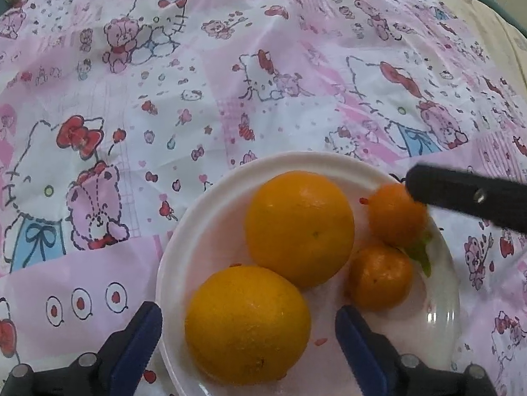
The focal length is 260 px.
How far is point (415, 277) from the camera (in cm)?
16.0
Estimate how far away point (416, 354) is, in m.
0.14
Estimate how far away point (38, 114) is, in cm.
16.2
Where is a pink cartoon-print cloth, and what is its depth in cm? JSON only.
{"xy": [60, 148], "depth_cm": 15.8}
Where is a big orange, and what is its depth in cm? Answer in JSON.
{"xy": [299, 224], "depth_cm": 12.3}
